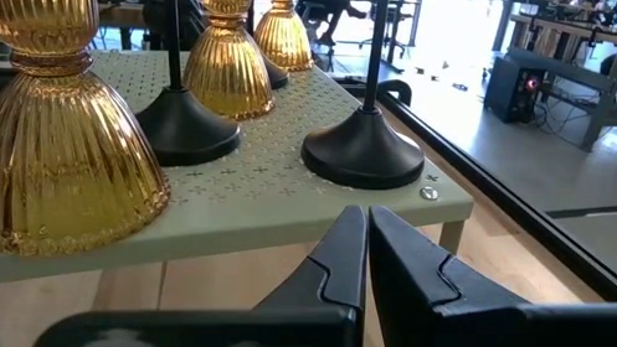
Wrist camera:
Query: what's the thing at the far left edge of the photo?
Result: a ribbed amber glass piece
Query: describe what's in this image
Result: A pale green perforated metal table holds ribbed amber glass pieces and black round-based stands, with a black gripper in front and a bright workspace behind.
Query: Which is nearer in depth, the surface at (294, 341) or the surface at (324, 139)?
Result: surface at (294, 341)
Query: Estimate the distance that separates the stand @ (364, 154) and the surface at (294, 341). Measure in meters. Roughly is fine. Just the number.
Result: 0.18
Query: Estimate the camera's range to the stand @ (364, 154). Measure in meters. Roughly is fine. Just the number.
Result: 0.21
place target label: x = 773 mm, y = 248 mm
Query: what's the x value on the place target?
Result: 773 mm
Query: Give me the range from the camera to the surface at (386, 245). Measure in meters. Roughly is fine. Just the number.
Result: 0.08
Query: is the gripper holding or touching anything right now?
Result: No, its jaws are closed and empty.
